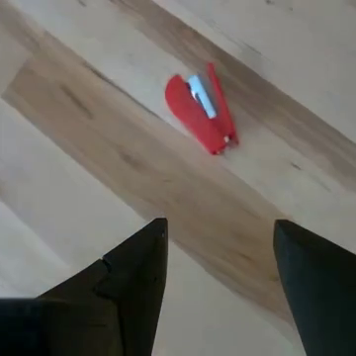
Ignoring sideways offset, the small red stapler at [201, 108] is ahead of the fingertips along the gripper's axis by 43 millimeters.
